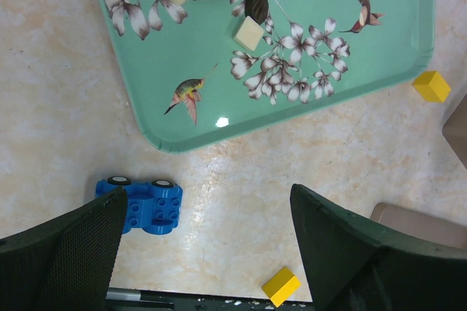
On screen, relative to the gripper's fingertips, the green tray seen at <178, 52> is higher.
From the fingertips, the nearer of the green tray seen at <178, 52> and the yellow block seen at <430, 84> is the green tray.
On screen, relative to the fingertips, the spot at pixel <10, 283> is lower.
